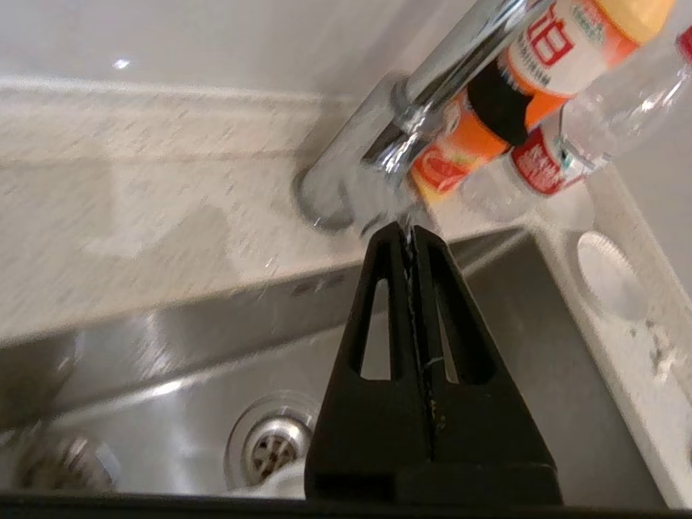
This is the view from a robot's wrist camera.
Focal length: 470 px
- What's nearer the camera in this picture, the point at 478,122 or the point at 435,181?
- Closer: the point at 478,122
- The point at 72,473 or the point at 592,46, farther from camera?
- The more distant is the point at 72,473.
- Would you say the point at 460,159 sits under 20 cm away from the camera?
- No.
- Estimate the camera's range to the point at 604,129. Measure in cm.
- Depth: 31.9 cm.
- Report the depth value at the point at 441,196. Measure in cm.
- It's 37.0 cm away.
